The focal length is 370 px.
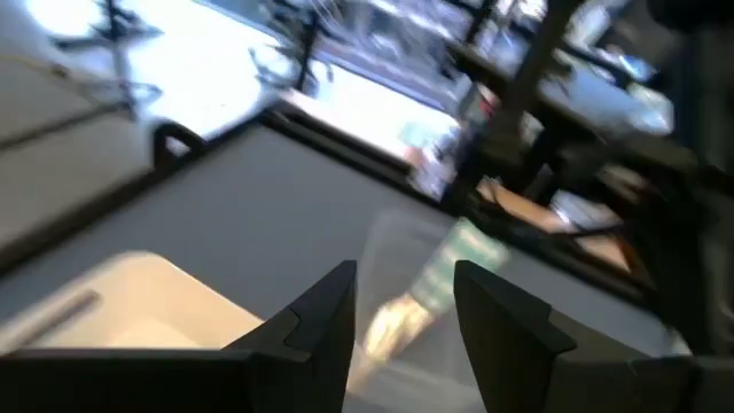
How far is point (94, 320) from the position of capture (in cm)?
27.8

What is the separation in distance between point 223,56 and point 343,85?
37.36 inches

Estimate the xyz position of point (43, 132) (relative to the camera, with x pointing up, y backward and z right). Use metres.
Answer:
(0.354, -1.668, -1.487)

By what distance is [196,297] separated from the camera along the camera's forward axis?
296 mm

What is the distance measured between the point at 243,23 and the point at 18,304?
3.665m

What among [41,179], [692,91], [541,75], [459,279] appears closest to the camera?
[459,279]

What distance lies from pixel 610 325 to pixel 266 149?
583mm

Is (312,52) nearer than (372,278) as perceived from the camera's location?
No

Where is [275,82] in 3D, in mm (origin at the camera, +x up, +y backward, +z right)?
(972, -2805, -717)

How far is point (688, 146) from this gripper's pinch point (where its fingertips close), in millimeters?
211

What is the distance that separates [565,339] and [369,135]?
2.186 ft

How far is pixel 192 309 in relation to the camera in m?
0.306

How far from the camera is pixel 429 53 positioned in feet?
10.642

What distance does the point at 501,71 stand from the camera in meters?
0.911

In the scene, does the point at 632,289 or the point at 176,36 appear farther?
the point at 176,36

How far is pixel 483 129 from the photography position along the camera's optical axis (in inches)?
21.20

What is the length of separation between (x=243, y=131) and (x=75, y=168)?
1.433 metres

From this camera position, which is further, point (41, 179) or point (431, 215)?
point (41, 179)

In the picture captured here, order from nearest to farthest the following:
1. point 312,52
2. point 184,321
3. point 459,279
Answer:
1. point 459,279
2. point 184,321
3. point 312,52

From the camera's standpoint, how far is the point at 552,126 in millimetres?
866

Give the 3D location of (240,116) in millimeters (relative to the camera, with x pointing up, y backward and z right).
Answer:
(155, -612, -215)

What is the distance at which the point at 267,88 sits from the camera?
2685 millimetres

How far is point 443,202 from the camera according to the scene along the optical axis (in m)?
0.613

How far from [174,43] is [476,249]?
3.114 m

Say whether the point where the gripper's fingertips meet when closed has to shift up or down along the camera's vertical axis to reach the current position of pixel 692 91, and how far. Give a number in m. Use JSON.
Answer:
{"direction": "up", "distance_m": 0.093}

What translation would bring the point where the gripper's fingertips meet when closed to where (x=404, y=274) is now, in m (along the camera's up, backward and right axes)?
(-0.064, -0.370, 0.033)

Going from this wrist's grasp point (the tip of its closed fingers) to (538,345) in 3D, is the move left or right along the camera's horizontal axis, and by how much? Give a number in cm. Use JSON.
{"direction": "right", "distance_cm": 1.8}
